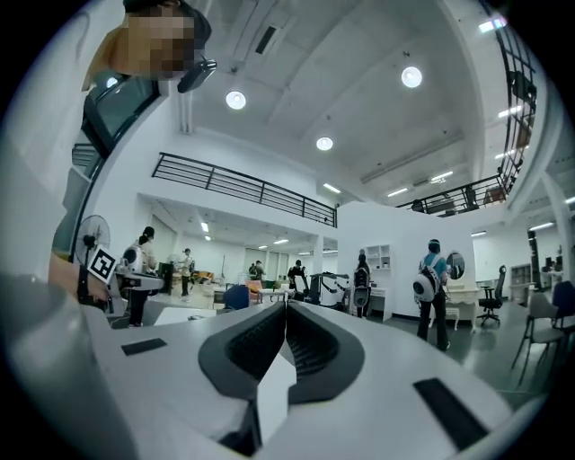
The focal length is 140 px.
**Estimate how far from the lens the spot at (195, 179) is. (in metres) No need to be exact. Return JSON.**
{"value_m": 2.93}

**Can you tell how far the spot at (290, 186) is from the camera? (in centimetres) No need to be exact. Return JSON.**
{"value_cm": 448}

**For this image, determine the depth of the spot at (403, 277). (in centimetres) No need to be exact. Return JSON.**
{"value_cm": 267}

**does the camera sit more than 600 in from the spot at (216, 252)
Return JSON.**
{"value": false}

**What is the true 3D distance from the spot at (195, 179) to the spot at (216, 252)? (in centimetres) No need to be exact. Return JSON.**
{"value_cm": 375}

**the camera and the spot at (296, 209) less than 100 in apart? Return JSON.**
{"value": false}

